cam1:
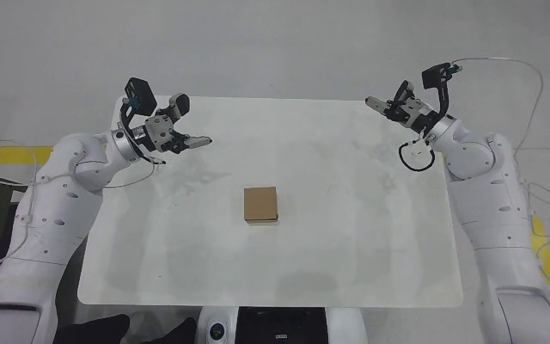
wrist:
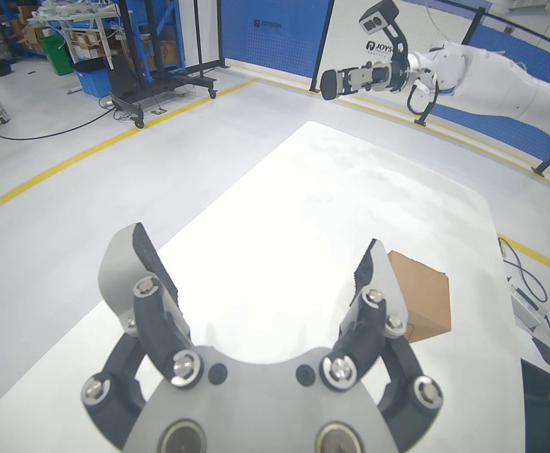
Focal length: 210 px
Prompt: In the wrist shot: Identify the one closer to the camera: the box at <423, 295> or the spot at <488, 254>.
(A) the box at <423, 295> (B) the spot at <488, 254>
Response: (A) the box at <423, 295>

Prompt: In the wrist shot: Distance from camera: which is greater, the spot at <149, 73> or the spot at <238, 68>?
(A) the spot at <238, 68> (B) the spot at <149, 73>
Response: (A) the spot at <238, 68>

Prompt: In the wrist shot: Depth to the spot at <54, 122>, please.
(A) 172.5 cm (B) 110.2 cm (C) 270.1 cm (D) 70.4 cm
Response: (A) 172.5 cm

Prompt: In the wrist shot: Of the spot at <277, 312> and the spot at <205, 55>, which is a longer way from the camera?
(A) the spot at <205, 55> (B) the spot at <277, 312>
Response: (A) the spot at <205, 55>

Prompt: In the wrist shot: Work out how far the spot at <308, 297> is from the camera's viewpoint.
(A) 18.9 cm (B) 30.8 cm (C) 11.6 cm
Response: (B) 30.8 cm

